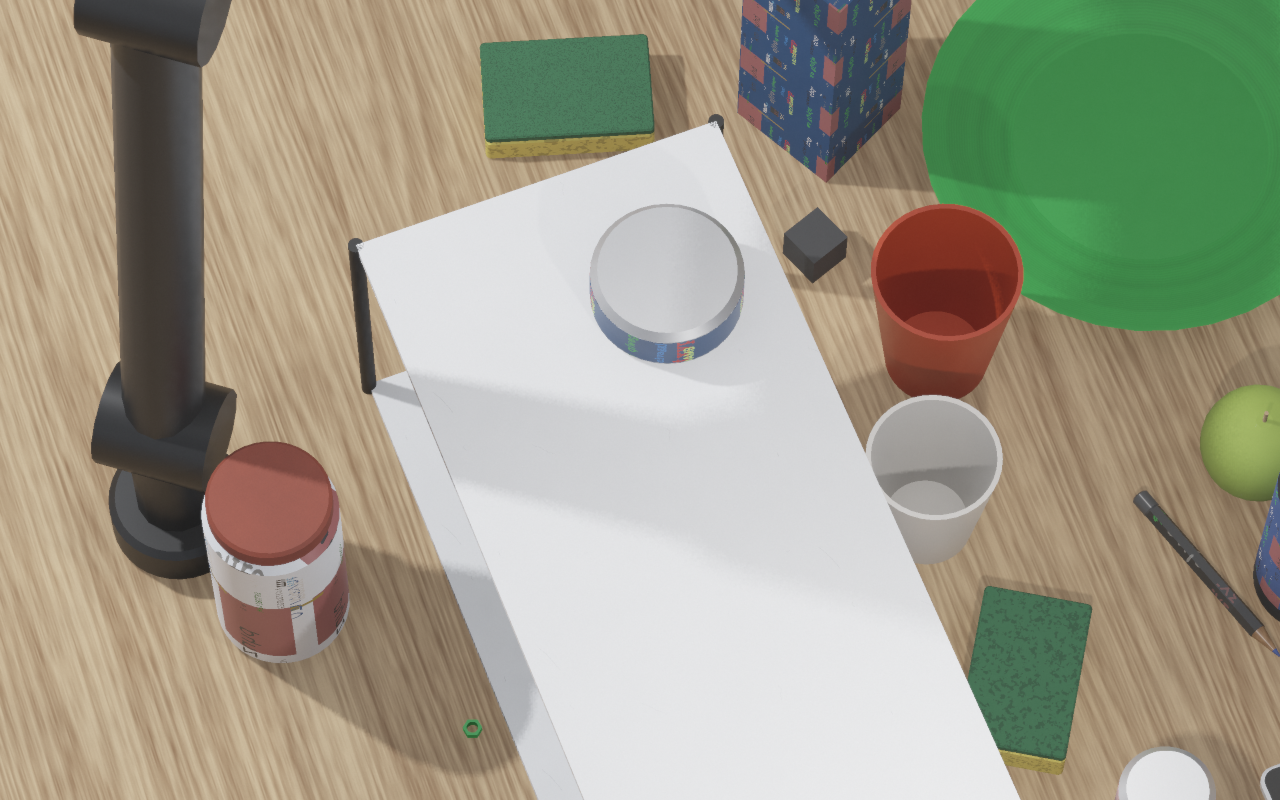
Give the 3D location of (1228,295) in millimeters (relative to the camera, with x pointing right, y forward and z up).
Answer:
(346, 3168, 62)

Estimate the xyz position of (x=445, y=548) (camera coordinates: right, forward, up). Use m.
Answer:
(-0.112, 3.110, -0.086)

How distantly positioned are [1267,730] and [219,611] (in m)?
0.60

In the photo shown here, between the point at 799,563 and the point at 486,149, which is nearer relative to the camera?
the point at 799,563

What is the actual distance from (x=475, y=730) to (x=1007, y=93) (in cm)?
51.6

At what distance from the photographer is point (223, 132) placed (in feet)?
10.59

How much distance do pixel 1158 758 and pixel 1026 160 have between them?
455 millimetres

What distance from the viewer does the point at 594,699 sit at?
2.88m

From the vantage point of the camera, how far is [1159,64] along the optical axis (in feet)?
10.65

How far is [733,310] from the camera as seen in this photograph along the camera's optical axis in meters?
2.94

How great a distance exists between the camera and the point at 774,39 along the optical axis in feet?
10.23

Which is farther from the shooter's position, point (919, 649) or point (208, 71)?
point (208, 71)

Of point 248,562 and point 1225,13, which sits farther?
point 1225,13

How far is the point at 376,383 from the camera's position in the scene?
124.15 inches

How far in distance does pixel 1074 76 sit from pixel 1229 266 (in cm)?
15.7

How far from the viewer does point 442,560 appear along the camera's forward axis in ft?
10.19

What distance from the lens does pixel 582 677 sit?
2881 millimetres
